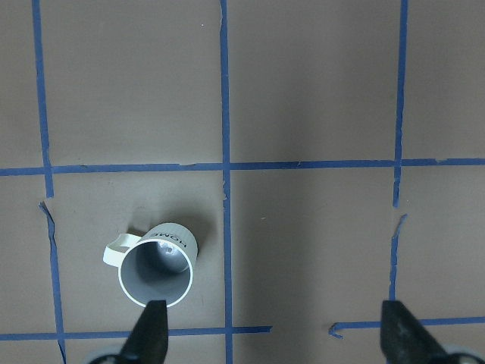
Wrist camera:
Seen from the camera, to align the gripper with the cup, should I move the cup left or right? Right.
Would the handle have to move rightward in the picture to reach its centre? Yes.
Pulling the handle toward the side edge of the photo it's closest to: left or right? Left.
